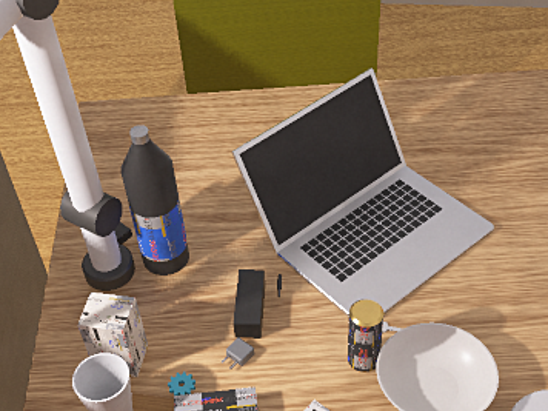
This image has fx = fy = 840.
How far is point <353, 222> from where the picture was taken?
5.2 feet
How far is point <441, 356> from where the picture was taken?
4.5 feet
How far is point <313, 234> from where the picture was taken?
5.2 feet
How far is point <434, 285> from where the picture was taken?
4.9 feet
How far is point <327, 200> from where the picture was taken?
5.2 feet
